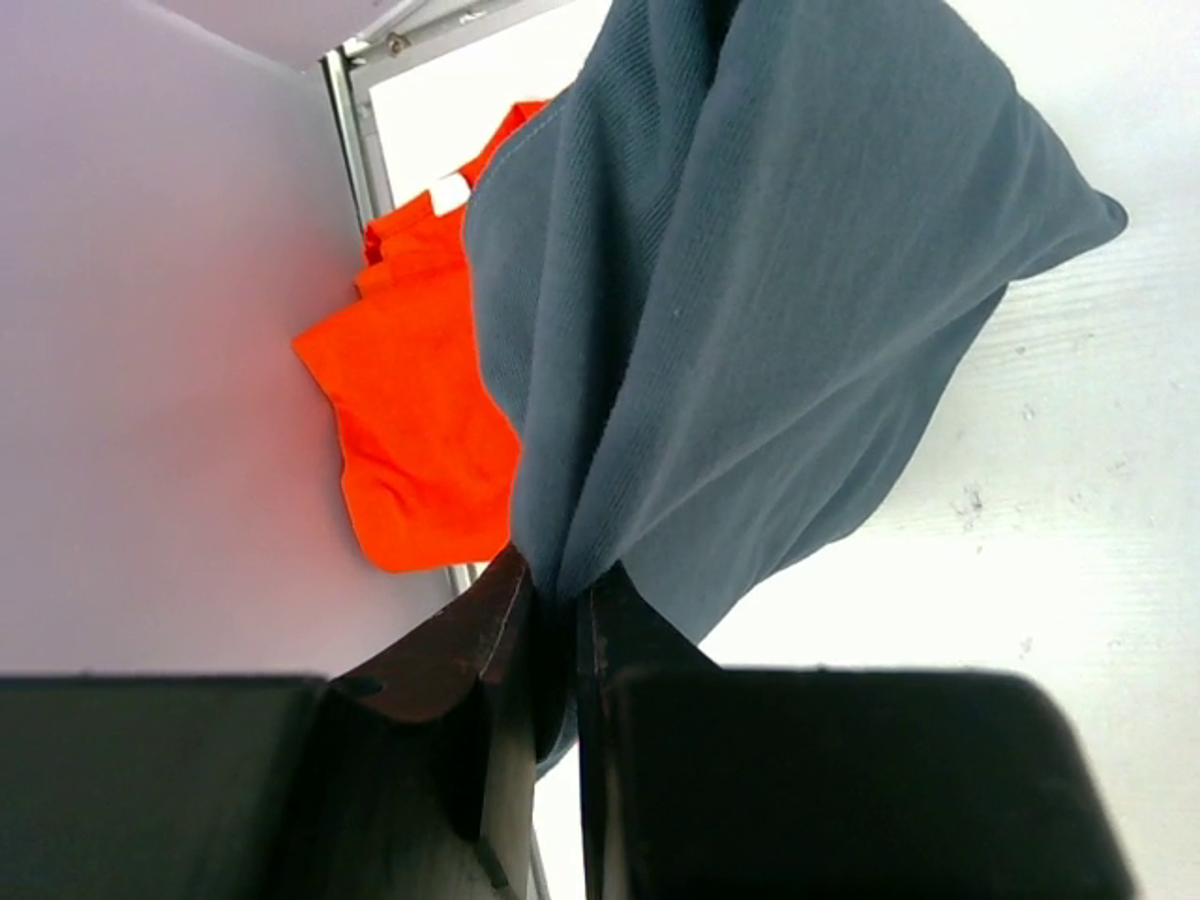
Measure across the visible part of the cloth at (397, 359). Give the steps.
Physical span: about 21.4 cm
Endpoints: (367, 228), (445, 564)
Span in the image = sqrt((445 - 367)^2 + (564 - 228)^2) = 345 px
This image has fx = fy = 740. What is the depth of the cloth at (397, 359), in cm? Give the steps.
Distance = focal length * physical span / span in the image = 740 * 21.4 / 345 = 45.9 cm
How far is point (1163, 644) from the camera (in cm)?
32.6
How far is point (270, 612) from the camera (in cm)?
40.2
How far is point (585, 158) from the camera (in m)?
0.121
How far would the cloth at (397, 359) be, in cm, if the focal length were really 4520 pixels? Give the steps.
Distance = focal length * physical span / span in the image = 4520 * 21.4 / 345 = 280.4 cm
